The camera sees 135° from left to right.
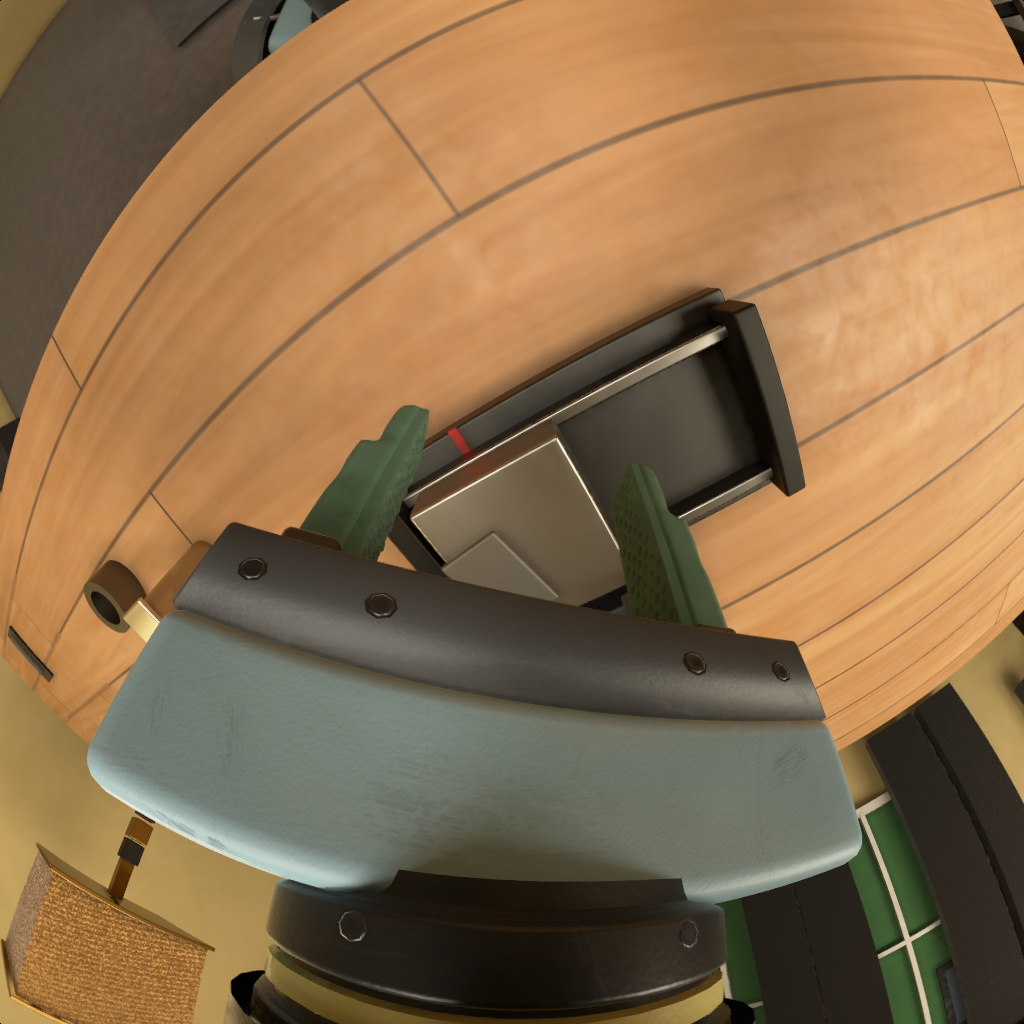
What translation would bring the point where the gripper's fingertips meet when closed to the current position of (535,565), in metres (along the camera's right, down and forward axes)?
(0.009, 0.049, 0.092)

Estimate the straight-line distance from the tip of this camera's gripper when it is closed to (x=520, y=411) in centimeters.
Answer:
10.3

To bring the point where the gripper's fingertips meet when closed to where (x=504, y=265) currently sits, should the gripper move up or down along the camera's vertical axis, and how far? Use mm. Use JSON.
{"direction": "up", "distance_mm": 122}

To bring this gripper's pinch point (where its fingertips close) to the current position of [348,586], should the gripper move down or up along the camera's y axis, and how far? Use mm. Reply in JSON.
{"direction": "down", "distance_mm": 29}

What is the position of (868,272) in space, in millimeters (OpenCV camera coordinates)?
(256, -172, 204)

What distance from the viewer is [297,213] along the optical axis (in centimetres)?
19.8

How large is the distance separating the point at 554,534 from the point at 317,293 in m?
0.203

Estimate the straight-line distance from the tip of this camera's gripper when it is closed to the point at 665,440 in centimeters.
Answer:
14.0

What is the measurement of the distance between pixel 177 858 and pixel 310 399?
191.7cm

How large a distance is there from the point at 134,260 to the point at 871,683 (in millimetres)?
936

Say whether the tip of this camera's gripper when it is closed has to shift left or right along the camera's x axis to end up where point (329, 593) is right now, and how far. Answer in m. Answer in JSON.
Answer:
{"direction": "left", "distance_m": 0.031}

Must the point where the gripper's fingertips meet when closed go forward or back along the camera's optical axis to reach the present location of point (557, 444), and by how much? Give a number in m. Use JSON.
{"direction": "forward", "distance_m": 0.057}

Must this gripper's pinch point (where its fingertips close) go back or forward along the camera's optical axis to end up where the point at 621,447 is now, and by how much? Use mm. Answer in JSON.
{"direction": "forward", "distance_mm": 106}

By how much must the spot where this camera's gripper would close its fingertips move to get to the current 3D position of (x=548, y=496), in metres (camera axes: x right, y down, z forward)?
(0.014, 0.011, 0.071)

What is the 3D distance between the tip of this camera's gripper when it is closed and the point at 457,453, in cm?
11.5

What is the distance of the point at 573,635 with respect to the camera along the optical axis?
6.4 cm

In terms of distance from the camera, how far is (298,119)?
6.49 inches

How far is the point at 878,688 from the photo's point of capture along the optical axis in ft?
1.486

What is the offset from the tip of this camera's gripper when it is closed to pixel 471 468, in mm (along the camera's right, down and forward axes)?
(-26, -5, 84)

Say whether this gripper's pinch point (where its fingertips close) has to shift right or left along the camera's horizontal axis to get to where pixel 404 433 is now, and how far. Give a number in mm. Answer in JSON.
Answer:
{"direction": "left", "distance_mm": 36}
